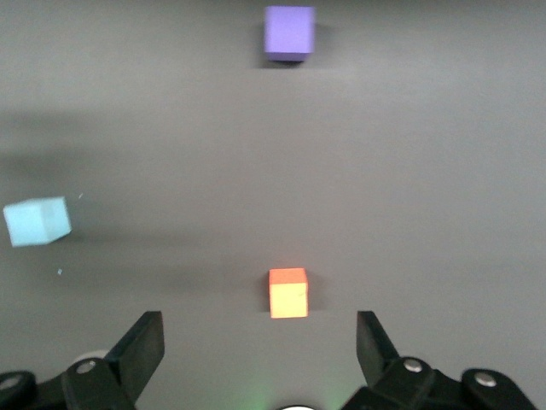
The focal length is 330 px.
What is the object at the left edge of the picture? It is a light blue block.
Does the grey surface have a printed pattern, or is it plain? Plain, with soft shadows
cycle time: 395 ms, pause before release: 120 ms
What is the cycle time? The cycle time is 395 ms.
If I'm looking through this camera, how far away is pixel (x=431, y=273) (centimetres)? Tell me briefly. Along the camera's viewing axis, pixel (x=431, y=273) is 60.8cm out.
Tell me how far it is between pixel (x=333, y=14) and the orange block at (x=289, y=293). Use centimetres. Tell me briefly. From pixel (x=333, y=14) to the orange block at (x=289, y=293) it is 45.0cm.
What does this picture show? Three small coloured blocks sit spread out on a plain grey surface, with two black gripper fingers reaching in from the bottom of the view.
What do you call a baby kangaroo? A joey
